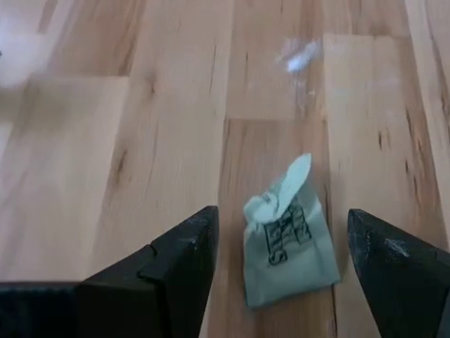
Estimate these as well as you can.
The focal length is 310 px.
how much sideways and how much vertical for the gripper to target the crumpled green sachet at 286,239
left: 0.1 centimetres and down: 0.5 centimetres

